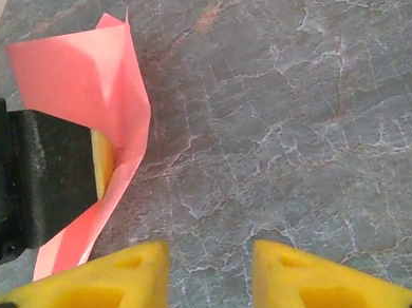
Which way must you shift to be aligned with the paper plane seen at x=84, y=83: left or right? Left
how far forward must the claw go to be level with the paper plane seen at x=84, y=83 153 mm
